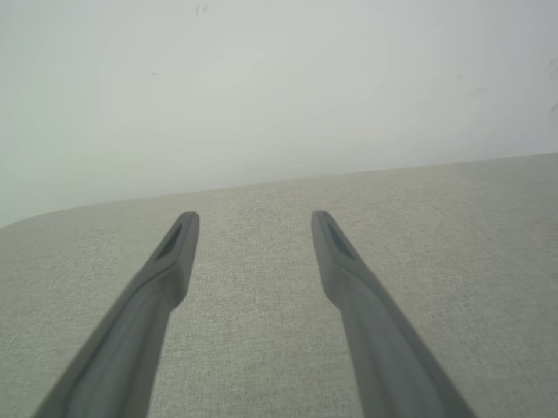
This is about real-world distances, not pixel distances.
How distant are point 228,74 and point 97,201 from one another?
0.403 metres

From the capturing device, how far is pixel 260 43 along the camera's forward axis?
1.607 ft

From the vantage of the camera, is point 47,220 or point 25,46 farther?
point 25,46

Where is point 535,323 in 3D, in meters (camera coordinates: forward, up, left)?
(0.199, -0.080, -0.180)

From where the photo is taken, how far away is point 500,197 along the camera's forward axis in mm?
335

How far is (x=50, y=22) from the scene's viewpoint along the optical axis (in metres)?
0.435

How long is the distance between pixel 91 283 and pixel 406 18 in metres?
0.627

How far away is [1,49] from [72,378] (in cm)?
67.2

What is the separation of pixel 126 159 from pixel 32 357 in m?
0.447

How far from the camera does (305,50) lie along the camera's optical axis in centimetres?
50.3

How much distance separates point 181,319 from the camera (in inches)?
8.77

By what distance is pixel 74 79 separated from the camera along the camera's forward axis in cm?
48.4

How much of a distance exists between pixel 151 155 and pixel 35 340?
0.424 metres

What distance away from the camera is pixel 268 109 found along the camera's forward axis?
54.9 cm

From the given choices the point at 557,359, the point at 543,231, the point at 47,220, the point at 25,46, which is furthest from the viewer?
the point at 25,46

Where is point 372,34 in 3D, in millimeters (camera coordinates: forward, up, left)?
(502, 317, -171)

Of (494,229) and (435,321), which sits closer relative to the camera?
(435,321)

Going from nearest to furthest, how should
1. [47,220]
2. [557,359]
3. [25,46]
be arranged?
1. [557,359]
2. [47,220]
3. [25,46]

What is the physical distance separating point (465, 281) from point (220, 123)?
47.6cm

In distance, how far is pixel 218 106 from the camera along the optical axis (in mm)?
537

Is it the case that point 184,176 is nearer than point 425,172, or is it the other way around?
point 425,172

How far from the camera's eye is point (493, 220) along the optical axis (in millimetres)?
297

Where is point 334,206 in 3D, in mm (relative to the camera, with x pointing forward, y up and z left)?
(347, 3, -68)
